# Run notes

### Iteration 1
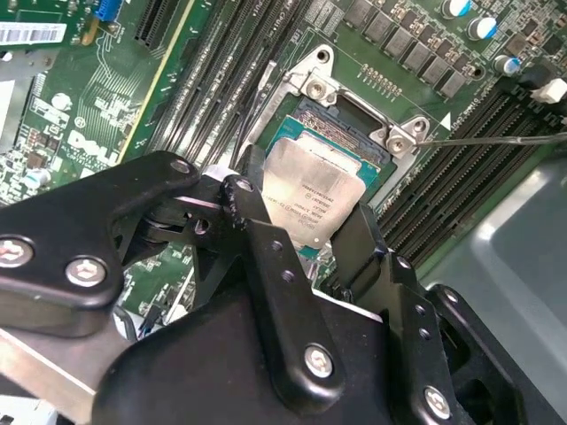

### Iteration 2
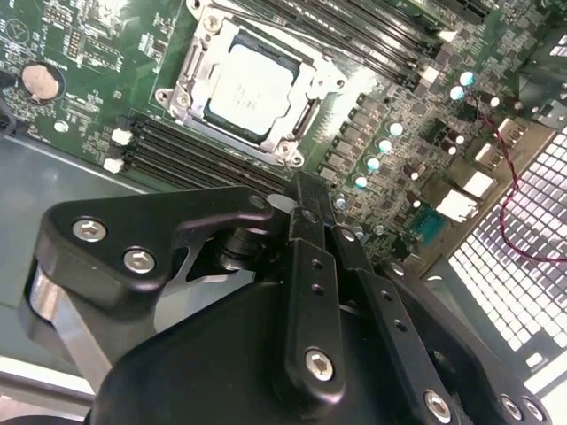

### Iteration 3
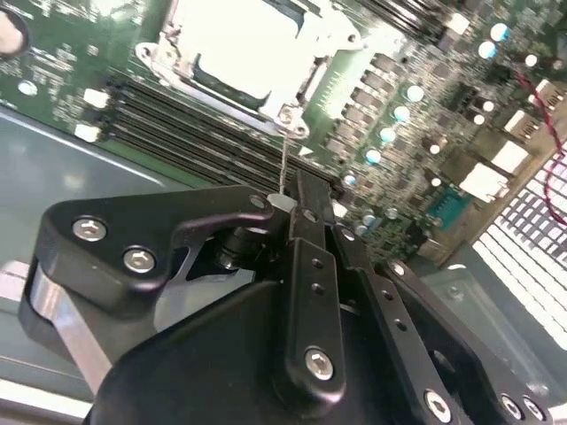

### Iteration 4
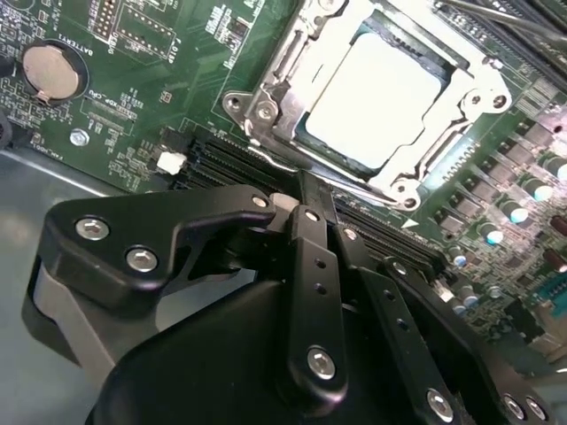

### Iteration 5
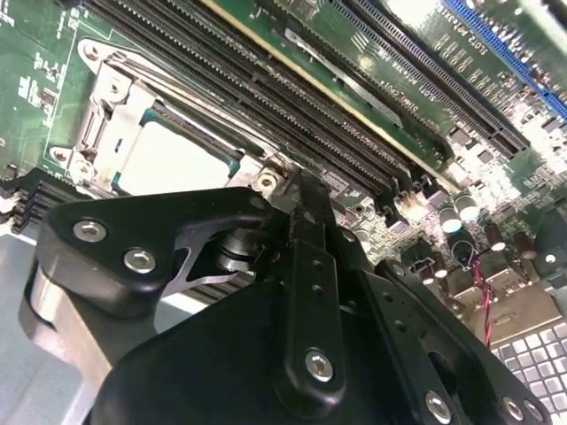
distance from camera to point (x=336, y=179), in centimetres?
Point (x=336, y=179) sits about 15.8 centimeters away.
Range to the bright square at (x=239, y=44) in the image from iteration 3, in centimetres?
Estimated at 18.0 centimeters.
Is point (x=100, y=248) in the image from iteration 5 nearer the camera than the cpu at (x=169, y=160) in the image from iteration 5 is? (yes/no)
Yes
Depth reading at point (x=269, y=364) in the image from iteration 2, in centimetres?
Close to 6.9 centimeters.
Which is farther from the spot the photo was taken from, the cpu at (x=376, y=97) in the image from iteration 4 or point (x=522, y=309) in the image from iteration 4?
point (x=522, y=309) in the image from iteration 4
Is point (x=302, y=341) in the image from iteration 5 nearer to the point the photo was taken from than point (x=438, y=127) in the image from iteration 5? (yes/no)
Yes
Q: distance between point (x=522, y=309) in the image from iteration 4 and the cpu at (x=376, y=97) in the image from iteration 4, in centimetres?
Just about 15.8 centimeters.
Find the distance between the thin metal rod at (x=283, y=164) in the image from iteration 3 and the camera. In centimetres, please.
Looks like 21.6 centimeters.
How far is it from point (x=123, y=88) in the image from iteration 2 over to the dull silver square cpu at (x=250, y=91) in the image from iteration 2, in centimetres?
It's about 7.9 centimeters.
